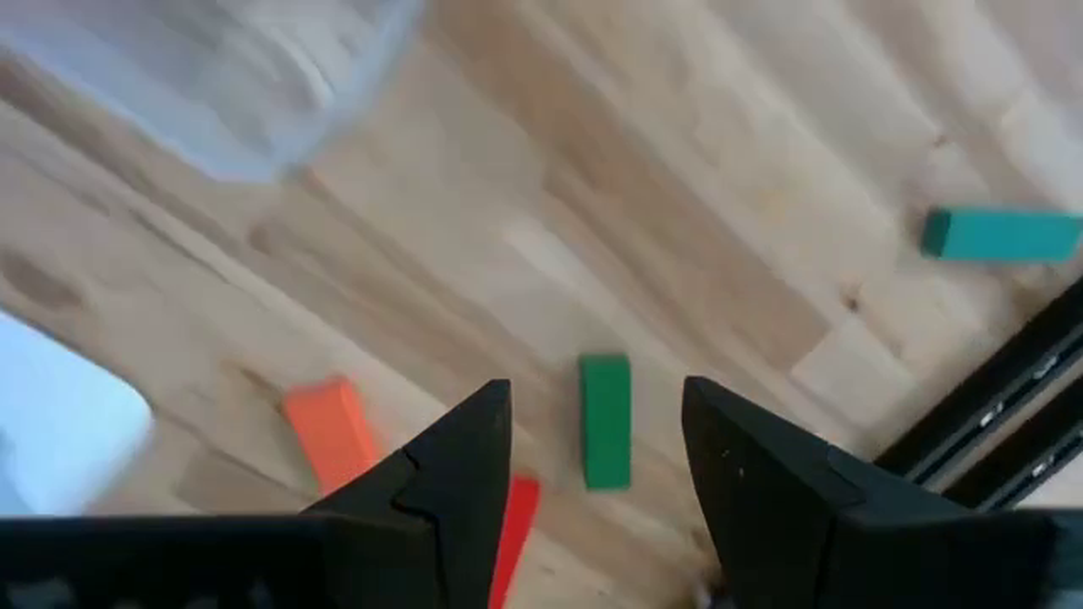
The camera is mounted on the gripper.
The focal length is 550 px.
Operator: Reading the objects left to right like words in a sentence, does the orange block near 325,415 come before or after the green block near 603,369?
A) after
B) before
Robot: B)
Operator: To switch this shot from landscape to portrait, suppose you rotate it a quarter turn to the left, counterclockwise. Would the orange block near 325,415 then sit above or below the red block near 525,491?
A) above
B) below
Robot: B)
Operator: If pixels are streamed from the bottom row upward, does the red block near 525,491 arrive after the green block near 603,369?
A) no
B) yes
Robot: A)
